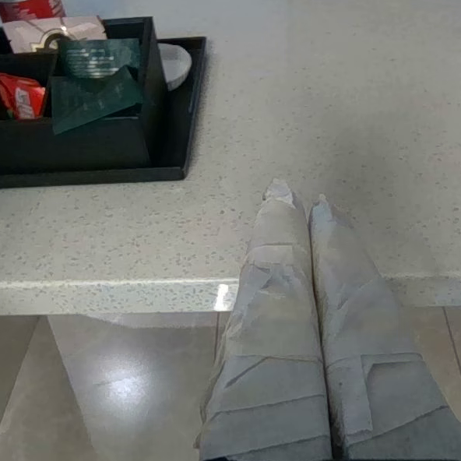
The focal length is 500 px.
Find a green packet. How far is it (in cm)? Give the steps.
Position in the image: (89, 98)
Edge pixels: (52, 106), (141, 93)
Span in pixels = √((141 − 52)² + (106 − 93)²) = 90 px
Actual span ≈ 6.8 cm
Distance = focal length × actual span / span in pixels = 500 × 6.8 / 90 = 37.8 cm
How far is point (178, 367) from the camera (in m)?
1.222
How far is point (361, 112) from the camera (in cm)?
44.1
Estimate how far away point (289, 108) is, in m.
0.452
